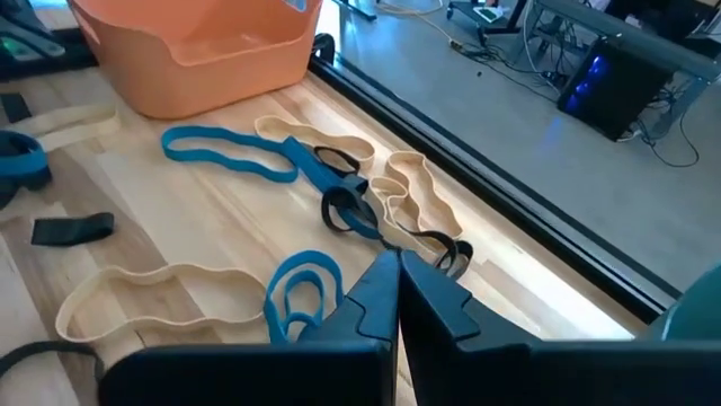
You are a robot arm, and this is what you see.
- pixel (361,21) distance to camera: 3.08m.
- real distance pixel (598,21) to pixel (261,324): 3.00m.
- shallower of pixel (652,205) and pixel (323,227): Pixel (323,227).
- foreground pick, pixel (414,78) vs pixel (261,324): Pixel (261,324).
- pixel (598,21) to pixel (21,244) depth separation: 2.14m.
